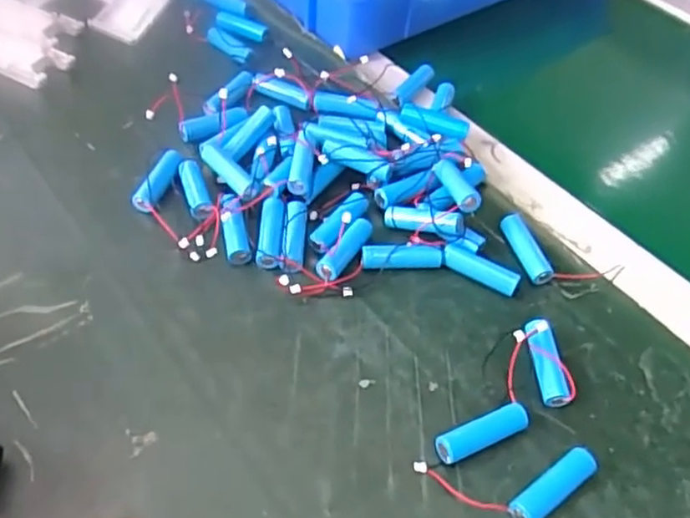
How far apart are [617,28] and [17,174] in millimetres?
619

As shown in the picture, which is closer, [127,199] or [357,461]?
[357,461]

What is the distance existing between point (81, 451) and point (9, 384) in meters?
0.055

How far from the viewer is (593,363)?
37.3 centimetres

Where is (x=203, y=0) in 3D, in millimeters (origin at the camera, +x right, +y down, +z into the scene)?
(-124, -226, 570)

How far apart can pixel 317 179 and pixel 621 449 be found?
245 millimetres

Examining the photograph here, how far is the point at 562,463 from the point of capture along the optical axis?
1.058 ft

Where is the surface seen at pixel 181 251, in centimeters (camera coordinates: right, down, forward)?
(-9.9, -0.5, 39.6)

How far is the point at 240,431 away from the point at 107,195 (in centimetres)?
19.0

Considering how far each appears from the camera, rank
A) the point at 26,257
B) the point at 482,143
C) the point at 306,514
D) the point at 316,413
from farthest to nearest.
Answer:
the point at 482,143
the point at 26,257
the point at 316,413
the point at 306,514

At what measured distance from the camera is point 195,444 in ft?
1.059

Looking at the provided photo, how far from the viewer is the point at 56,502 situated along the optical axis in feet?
0.983

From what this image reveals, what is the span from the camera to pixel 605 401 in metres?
0.359

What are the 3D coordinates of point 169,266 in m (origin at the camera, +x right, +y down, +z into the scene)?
(-0.106, 0.004, 0.391)

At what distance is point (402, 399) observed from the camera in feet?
1.142

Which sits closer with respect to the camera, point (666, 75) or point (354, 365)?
point (354, 365)

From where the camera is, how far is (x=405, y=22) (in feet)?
1.784

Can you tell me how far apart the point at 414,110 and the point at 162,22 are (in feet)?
0.752

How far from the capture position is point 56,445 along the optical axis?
12.45 inches

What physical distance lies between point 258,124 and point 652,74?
601 millimetres

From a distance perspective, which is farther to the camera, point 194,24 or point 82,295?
point 194,24

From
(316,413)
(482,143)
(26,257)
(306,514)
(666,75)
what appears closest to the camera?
(306,514)

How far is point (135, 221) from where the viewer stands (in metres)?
0.416
